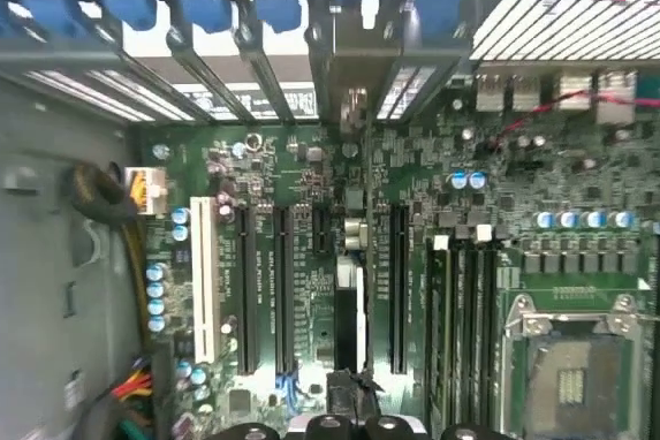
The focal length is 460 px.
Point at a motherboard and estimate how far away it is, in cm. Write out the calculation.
Position in the image: (460, 252)
Edge pixels: (148, 258), (655, 265)
Size in the image = √((655 - 148)² + (265 - 258)²) = 507 px
True size ≈ 27.3 cm
Distance = focal length × true size / size in the image = 460 × 27.3 / 507 = 24.8 cm
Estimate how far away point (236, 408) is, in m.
0.250
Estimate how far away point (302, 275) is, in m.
0.244
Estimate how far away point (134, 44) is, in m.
0.133
